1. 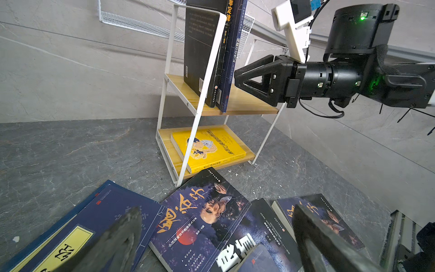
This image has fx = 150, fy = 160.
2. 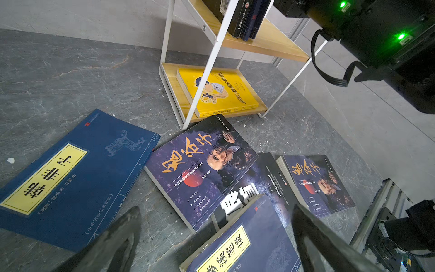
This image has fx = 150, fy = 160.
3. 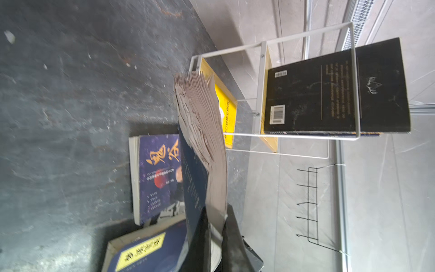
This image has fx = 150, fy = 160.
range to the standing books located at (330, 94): 27.4 centimeters
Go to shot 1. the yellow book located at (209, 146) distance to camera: 48.0 centimeters
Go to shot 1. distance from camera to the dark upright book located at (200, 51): 31.7 centimeters
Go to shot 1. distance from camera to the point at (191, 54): 34.9 centimeters
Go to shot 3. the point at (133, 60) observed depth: 28.5 centimeters
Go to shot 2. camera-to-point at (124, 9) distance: 42.3 centimeters
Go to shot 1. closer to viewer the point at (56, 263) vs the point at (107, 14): the point at (56, 263)
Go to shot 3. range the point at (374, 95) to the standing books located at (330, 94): 5.7 centimeters
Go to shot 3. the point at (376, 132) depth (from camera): 23.2 centimeters
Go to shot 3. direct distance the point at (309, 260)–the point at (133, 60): 104.7 centimeters
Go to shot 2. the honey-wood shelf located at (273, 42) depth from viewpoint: 31.6 centimeters
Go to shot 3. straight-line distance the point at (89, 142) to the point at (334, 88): 41.3 centimeters
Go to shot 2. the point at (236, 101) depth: 42.5 centimeters
